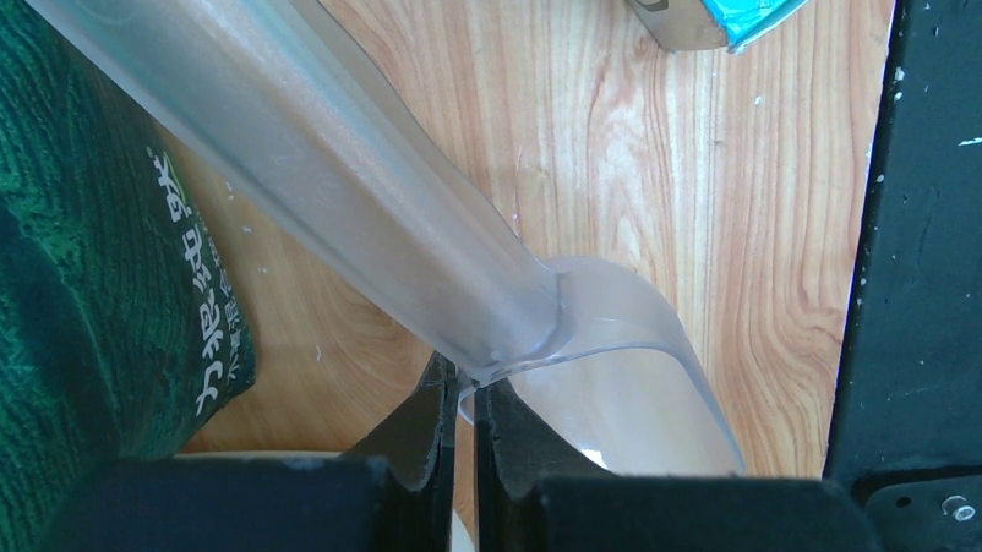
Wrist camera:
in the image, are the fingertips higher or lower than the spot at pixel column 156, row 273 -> Lower.
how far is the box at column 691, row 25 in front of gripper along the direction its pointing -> About 50 millimeters.
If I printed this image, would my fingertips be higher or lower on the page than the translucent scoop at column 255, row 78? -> Lower.
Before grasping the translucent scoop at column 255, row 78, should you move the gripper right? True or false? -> False.
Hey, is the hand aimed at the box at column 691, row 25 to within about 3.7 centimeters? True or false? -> False.
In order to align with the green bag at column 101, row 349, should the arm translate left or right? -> Left.
